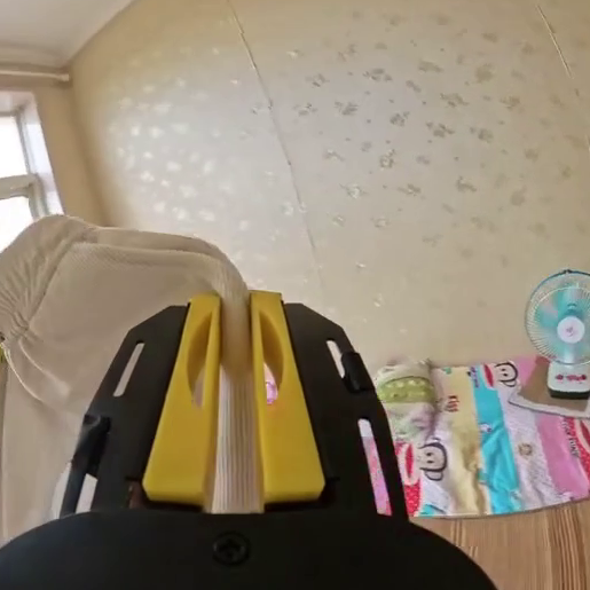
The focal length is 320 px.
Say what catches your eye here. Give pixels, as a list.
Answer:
- small fan (572, 330)
- bed (528, 450)

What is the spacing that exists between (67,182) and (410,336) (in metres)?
2.255

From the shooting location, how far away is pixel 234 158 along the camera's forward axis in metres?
1.505

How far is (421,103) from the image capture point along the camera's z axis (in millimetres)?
1159

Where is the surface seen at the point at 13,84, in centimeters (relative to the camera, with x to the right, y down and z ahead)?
(-173.0, -142.1, 124.8)

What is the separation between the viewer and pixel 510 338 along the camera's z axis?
1.310 meters

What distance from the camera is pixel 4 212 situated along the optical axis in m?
1.419

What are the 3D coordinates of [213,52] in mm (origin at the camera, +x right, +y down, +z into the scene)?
(-357, -1257, 1337)

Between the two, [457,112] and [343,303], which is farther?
[343,303]

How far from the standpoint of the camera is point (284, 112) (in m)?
1.351

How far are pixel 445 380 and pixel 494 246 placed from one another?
1.990 feet

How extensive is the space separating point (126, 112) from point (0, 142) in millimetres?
955

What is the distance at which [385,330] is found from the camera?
4.969ft

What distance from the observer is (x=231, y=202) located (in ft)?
5.205

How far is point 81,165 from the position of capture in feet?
5.889

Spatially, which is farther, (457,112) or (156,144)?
(156,144)

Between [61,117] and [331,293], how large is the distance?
2.167 m
